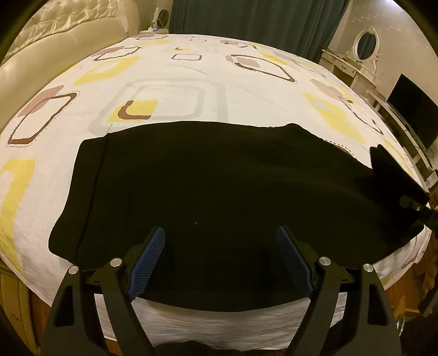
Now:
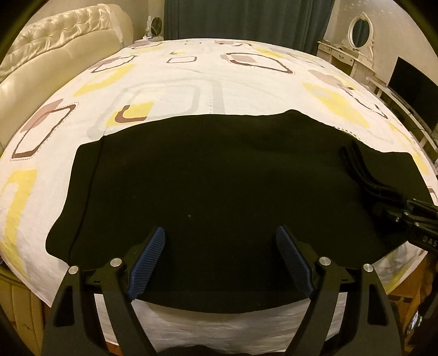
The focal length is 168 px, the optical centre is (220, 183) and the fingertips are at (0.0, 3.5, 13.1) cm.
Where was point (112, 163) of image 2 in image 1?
[118, 163]
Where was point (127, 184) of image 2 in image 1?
[133, 187]
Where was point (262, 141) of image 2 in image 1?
[264, 154]
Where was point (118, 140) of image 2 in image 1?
[123, 140]
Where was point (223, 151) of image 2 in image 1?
[227, 162]
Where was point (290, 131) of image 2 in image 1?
[290, 144]
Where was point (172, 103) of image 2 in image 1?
[176, 105]
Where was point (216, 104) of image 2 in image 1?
[219, 110]
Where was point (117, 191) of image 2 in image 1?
[124, 194]
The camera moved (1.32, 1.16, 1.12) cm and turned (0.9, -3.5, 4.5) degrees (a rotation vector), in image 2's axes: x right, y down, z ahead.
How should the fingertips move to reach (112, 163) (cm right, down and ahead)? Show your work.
Match in image 1: (118, 163)
Lens distortion: too large to triangulate
Estimated depth ≈ 15.4 cm
Right of the camera ≈ -11.7 cm
Down from the camera ≈ -2.2 cm
From the fingertips = (right, down, depth) - fingertips = (-11.7, -2.2, 15.4) - (0.0, 3.5, 13.1) = (-11.7, -5.7, 2.3) cm
Between the fingers? no
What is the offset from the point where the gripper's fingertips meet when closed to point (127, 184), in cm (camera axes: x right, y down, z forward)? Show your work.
Match in image 1: (133, 187)
Lens distortion: too large to triangulate
Estimated depth ≈ 13.8 cm
Right of the camera ≈ -8.6 cm
Down from the camera ≈ 0.1 cm
From the fingertips = (right, down, depth) - fingertips = (-8.6, 0.1, 13.8) - (0.0, 3.5, 13.1) = (-8.6, -3.4, 0.7) cm
Between the fingers? no
